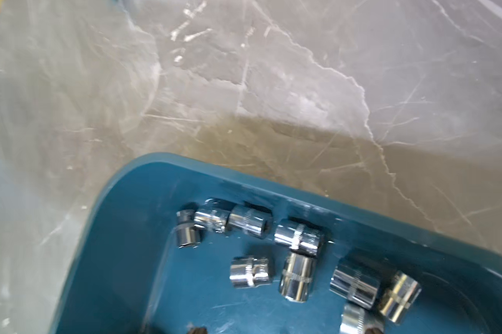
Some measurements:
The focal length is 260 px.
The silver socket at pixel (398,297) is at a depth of 5.4 in.
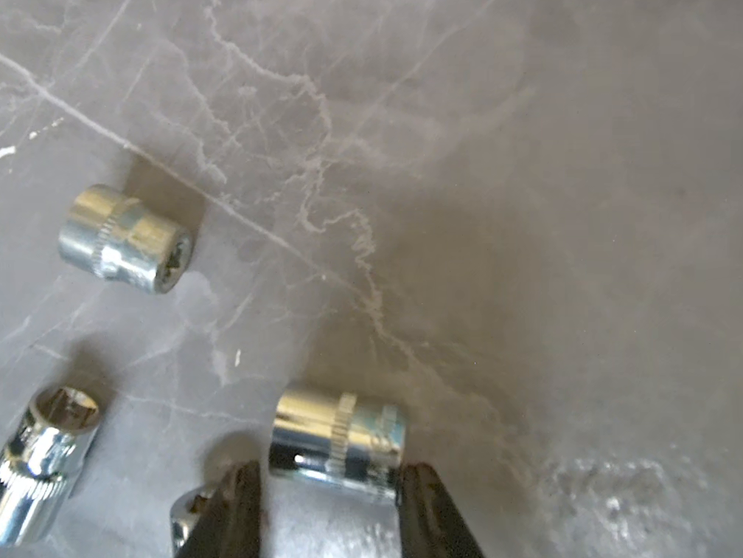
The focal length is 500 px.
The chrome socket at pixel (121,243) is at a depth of 4.1 in.
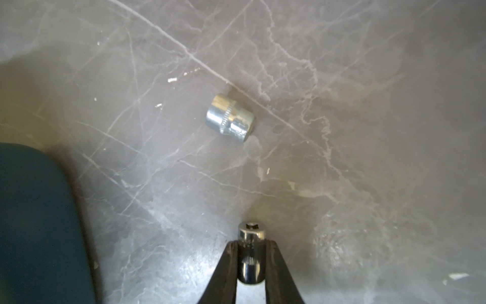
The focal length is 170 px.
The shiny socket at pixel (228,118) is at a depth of 3.4 in.
